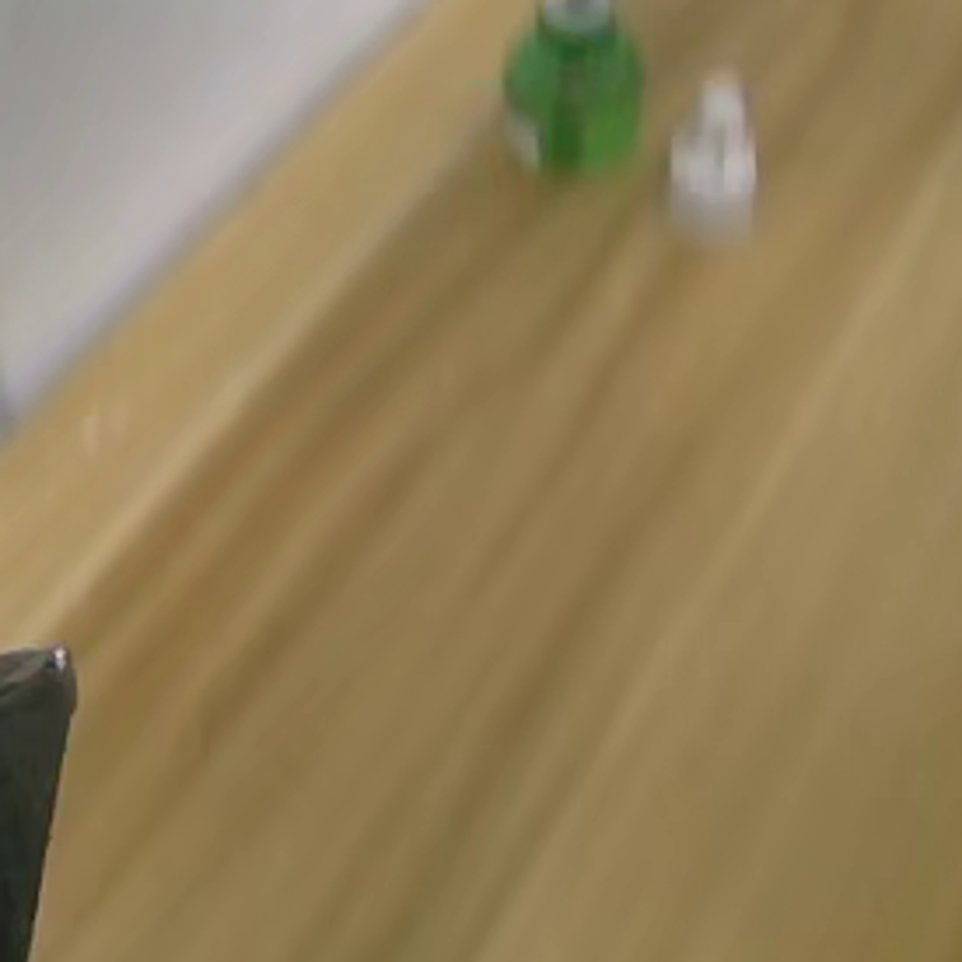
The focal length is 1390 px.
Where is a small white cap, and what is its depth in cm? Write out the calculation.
Location: (711, 155)
Opposite edges: (669, 153), (757, 153)
Span in the image = 757 - 669 = 88 px
Real span ≈ 2.8 cm
Distance from the camera = focal length · real span / span in the image = 1390 · 2.8 / 88 = 44.2 cm
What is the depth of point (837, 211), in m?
0.447
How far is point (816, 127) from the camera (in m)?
0.468
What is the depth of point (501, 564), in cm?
38.5
